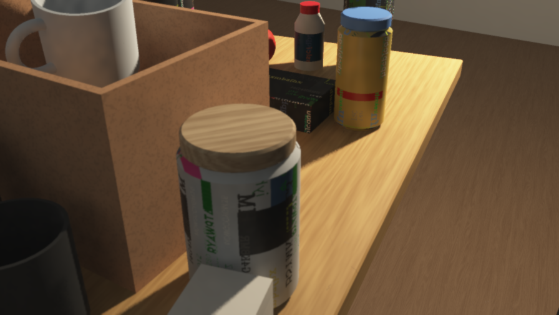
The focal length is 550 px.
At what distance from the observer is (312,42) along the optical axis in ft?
2.794

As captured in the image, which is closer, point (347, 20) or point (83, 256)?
point (83, 256)

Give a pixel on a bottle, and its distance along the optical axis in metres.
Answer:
(309, 37), 0.847 metres

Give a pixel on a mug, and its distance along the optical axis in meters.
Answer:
(82, 39), 0.456 meters

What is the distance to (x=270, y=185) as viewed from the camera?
0.359m

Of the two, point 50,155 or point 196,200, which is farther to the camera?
point 50,155

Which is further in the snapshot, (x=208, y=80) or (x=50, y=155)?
(x=208, y=80)

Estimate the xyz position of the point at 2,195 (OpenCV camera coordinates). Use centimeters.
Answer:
(-24.5, 3.4, 48.7)

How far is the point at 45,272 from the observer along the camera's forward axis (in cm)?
35.4

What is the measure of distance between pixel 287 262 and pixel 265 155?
0.313 feet

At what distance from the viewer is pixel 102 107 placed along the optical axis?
35.8 cm

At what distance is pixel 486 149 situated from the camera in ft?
7.117

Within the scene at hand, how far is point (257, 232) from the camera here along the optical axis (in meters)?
0.372

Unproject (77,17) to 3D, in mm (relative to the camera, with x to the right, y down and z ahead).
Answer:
(-163, -113, 442)

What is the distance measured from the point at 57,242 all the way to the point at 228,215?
0.113 m

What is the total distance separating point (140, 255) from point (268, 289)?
0.120 metres

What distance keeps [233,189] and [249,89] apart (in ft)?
0.563

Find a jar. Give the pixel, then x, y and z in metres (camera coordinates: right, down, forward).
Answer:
[362, 67], at (0.097, -0.104, 0.640)

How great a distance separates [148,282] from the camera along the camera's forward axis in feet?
1.462

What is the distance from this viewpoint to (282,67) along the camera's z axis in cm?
88.7
